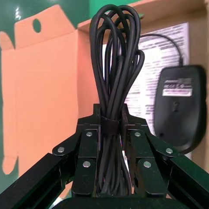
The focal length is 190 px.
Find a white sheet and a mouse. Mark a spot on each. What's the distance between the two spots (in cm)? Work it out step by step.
White sheet: at (159, 52), depth: about 24.2 cm
Mouse: at (180, 109), depth: about 21.0 cm
Difference in the image plane: about 7.3 cm
Depth difference = 24.2 - 21.0 = 3.2 cm
Total distance = sqrt(difference in the image plane^2 + depth difference^2) = sqrt(7.3^2 + 3.2^2) = 8.0 cm
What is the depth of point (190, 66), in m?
0.206
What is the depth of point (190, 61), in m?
0.219
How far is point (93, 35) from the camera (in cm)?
13.7
